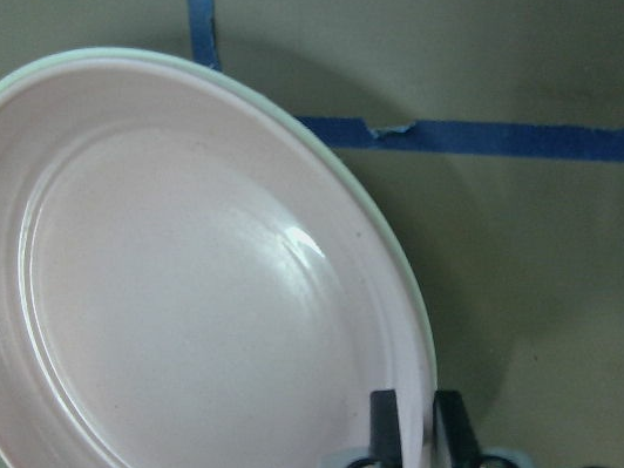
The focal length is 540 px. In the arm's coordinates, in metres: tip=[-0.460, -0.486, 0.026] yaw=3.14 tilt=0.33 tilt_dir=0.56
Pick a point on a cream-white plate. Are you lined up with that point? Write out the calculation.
Cream-white plate: pixel (208, 299)
Where the gripper would land: (418, 413)
Offset right in the picture ≈ -0.083 m
Offset up in the picture ≈ 0.022 m
Picture right, in the arm's axes = (cos(yaw), sin(yaw)) = (cos(3.14), sin(3.14)) = (-1.000, 0.002)
Picture up, in the arm's axes = (-sin(yaw), cos(yaw)) = (-0.002, -1.000)
Move = offset right × picture right + offset up × picture up = -0.083 × (-1.000, 0.002) + 0.022 × (-0.002, -1.000) = (0.083, -0.022) m
Target = tip + move = (-0.460, -0.486) + (0.083, -0.022) = (-0.377, -0.508) m
Distance to move = √(0.083² + (-0.022)²) = 0.086 m
Lined up (within 0.02 m)? 0.086 ≥ 0.02, so no
